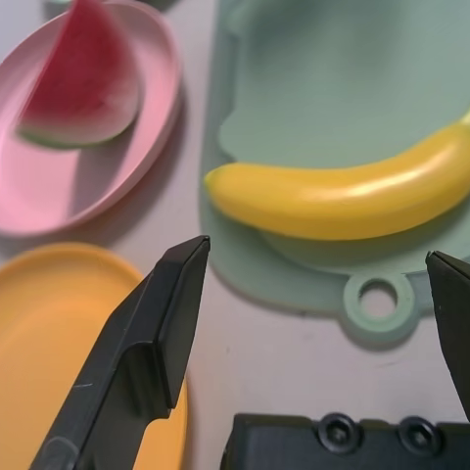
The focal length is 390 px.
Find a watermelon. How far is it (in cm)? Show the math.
Position in the image: (83, 100)
Endpoints: (46, 61), (139, 104)
Size in the image = √((139 − 46)² + (104 − 61)²) = 102 px
True size ≈ 6.4 cm
Distance from the camera = focal length × true size ÷ size in the image = 390 × 6.4 ÷ 102 = 24.5 cm
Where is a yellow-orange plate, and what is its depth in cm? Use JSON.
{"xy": [42, 308], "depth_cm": 25.8}
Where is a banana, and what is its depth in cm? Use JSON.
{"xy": [393, 195], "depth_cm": 18.9}
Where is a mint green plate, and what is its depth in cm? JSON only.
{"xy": [336, 82], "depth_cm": 25.6}
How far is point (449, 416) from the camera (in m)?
0.17
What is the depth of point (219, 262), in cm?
23.9
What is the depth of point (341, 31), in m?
0.27
